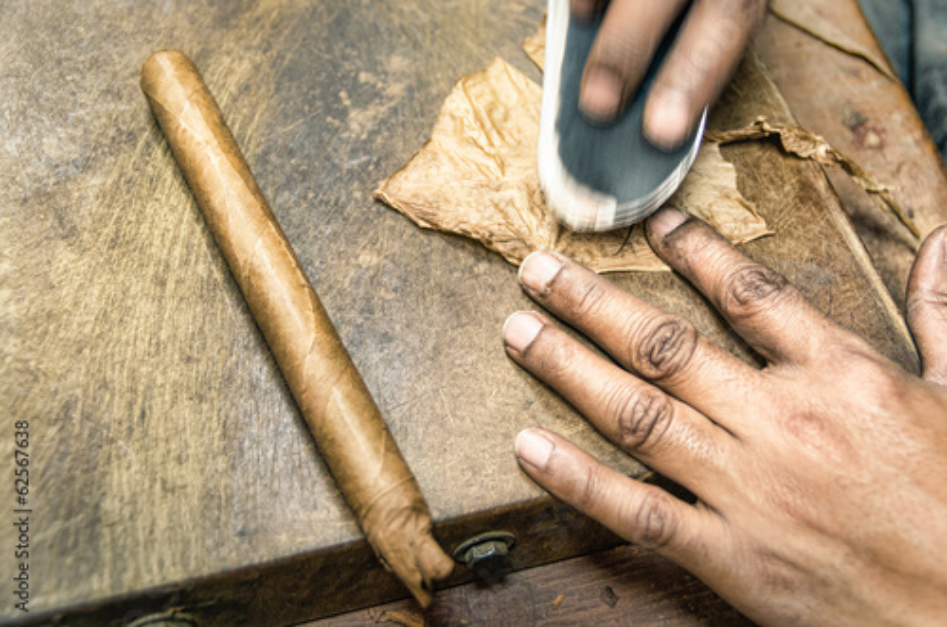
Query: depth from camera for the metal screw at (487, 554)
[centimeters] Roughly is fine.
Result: 24 cm
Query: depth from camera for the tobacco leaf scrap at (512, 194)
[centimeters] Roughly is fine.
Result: 28 cm
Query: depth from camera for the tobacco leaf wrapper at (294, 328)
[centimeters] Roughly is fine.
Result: 23 cm
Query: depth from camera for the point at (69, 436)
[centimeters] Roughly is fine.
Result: 23 cm
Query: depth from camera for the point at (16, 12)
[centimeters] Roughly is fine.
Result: 31 cm
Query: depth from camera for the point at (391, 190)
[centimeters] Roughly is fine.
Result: 28 cm
